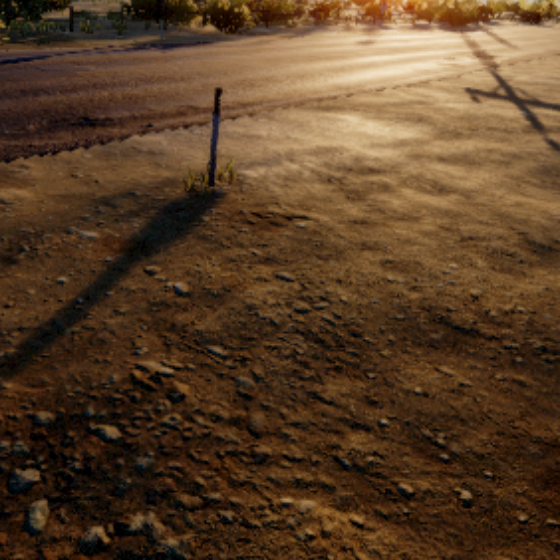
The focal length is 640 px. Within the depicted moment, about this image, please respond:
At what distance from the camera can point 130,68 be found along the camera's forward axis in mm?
14214

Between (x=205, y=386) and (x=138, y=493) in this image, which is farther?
(x=205, y=386)

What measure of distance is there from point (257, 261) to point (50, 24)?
63.8 ft

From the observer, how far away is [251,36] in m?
26.1

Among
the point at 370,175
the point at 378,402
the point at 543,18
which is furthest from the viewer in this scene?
the point at 543,18

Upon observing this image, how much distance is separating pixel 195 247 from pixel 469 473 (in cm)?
293

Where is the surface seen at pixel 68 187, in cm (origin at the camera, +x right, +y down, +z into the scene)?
(-227, -100, 653)

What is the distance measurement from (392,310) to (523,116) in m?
10.4

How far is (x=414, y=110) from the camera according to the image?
13039 millimetres

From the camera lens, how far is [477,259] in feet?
20.3

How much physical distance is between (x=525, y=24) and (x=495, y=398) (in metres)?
72.2

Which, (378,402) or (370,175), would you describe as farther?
(370,175)

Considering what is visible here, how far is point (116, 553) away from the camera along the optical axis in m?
2.73

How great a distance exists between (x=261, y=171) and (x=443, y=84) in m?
11.3

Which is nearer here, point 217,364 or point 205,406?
point 205,406

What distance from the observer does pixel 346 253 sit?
595 cm

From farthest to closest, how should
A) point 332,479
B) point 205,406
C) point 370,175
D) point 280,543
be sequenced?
1. point 370,175
2. point 205,406
3. point 332,479
4. point 280,543

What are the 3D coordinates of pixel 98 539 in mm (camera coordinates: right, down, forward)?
(-783, 1085, 2765)

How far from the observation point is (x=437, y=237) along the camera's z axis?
6.60 m

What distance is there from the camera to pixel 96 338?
4107 mm

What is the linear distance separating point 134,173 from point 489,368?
14.5 ft

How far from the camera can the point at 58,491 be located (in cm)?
298

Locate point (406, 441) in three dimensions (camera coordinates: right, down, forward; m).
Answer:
(0.68, 0.87, 3.74)
